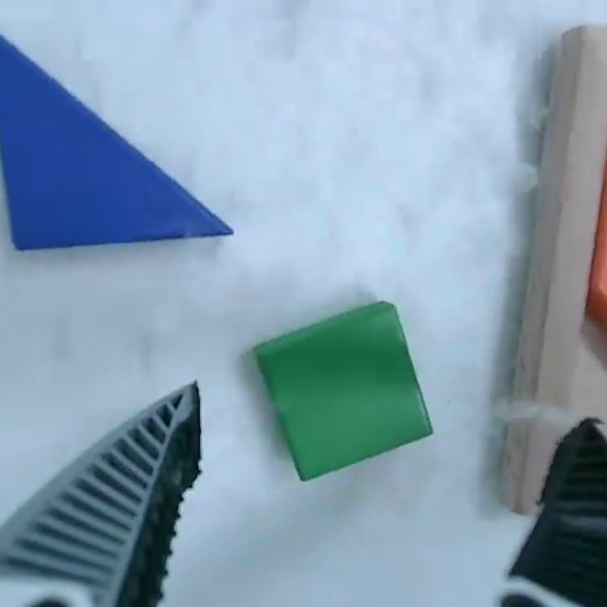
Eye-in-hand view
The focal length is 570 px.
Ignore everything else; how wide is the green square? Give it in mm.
36 millimetres

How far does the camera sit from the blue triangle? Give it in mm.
126 millimetres

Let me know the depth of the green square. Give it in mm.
140 millimetres

